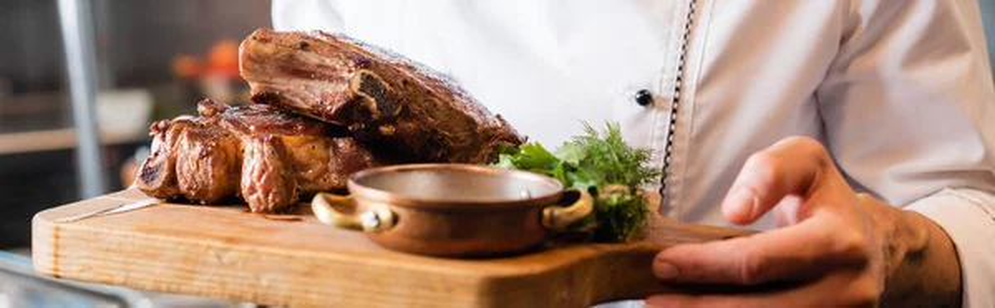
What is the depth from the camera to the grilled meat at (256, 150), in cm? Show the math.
Edges: (151, 132), (378, 163)
Actual span across the view ≈ 12.9 cm
Apparent span = √((378 - 151)² + (163 - 132)²) = 229 px
Focal length ≈ 1670 px
Distance = focal length × actual span / apparent span = 1670 × 12.9 / 229 = 94.1 cm
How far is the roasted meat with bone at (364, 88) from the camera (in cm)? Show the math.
Edges: (242, 43), (495, 156)
Actual span across the view ≈ 15.8 cm
Apparent span = √((495 - 242)² + (156 - 43)²) = 277 px
Distance = focal length × actual span / apparent span = 1670 × 15.8 / 277 = 95.3 cm
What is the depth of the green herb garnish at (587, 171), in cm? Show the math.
Edges: (494, 165), (650, 166)
Actual span across the view ≈ 8.4 cm
Apparent span = √((650 - 494)² + (166 - 165)²) = 156 px
Distance = focal length × actual span / apparent span = 1670 × 8.4 / 156 = 89.9 cm
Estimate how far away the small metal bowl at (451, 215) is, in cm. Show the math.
Edges: (311, 210), (593, 210)
Actual span across the view ≈ 13.4 cm
Apparent span = 593 - 311 = 282 px
Distance = focal length × actual span / apparent span = 1670 × 13.4 / 282 = 79.4 cm
